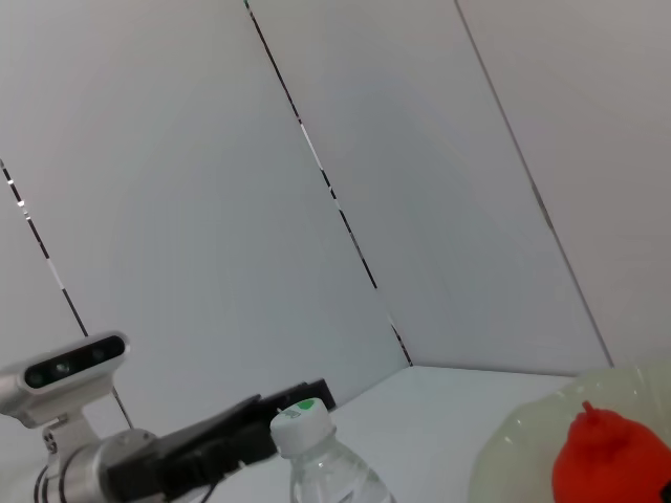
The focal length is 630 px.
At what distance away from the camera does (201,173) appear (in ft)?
3.00

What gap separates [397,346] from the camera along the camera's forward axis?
101.6cm

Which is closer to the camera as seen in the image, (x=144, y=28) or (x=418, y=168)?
(x=418, y=168)

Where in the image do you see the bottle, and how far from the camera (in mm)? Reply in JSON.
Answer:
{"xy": [314, 461], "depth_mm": 344}

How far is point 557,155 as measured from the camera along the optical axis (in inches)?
23.36

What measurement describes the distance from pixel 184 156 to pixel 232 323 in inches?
9.78

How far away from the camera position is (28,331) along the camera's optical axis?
0.81 meters

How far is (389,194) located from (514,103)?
0.914 ft

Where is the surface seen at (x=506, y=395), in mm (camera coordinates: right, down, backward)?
(187, 162, -725)

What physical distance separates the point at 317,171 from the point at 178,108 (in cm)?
22.3

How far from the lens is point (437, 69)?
2.229 feet

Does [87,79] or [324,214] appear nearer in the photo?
[87,79]

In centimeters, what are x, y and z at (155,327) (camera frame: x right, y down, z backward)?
(-25.6, 10.2, -87.5)

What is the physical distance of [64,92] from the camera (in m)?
0.85

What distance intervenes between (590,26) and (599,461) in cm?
33.1

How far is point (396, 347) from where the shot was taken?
3.332 ft

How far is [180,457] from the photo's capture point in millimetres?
355
